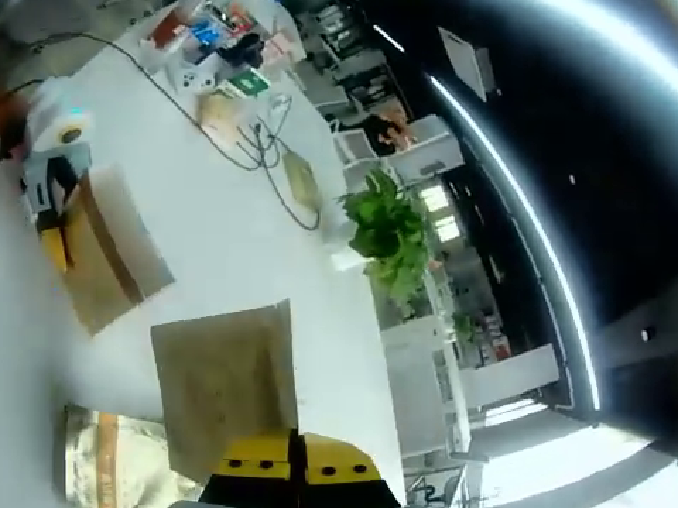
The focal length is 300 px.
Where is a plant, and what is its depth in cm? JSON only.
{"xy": [389, 237], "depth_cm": 78.8}
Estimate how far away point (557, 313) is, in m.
3.548
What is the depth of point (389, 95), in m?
5.020
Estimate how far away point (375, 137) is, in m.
2.874
